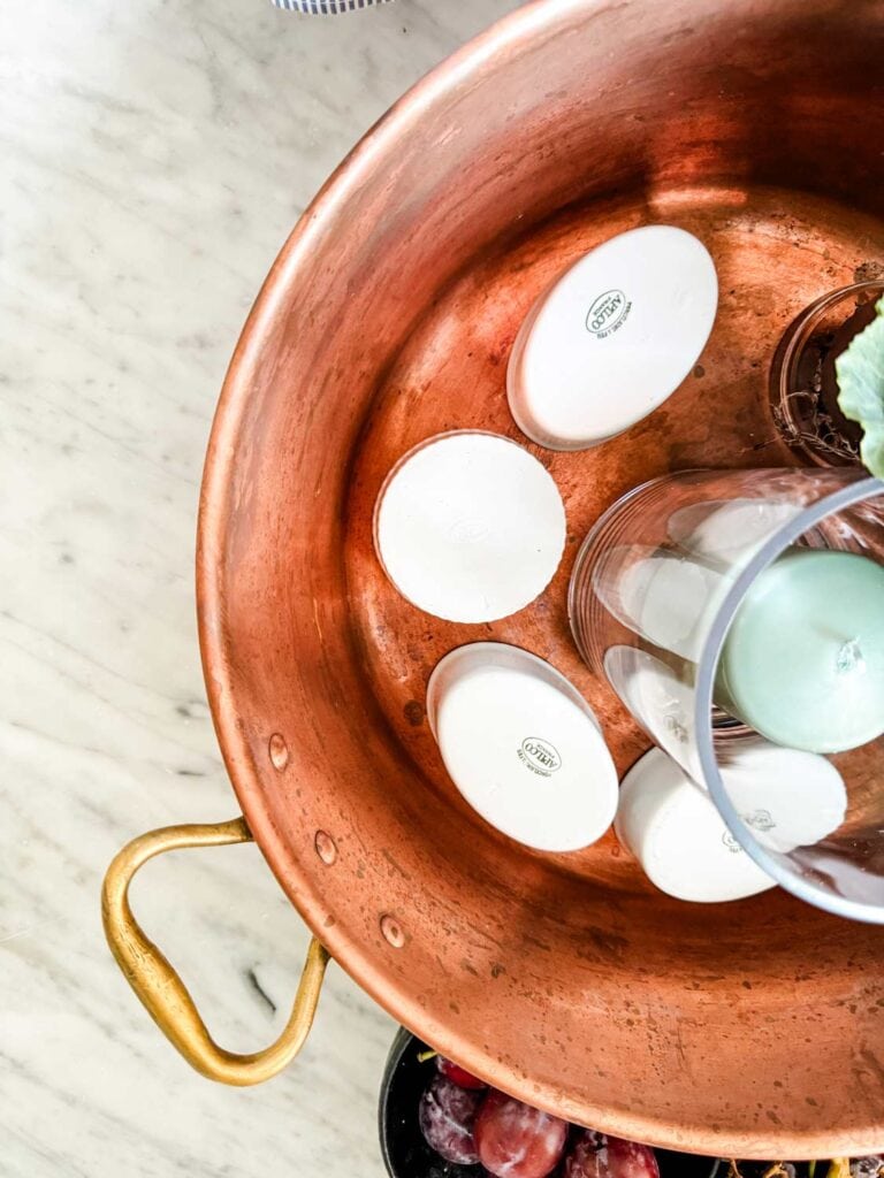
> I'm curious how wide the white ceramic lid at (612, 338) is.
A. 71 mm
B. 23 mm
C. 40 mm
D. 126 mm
A.
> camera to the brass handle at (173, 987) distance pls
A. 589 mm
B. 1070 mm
A.
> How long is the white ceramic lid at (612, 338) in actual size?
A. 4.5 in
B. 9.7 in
A.
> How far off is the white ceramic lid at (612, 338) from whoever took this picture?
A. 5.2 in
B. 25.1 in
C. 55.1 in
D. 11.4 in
B.
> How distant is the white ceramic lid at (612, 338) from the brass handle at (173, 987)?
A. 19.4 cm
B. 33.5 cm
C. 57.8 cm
B.
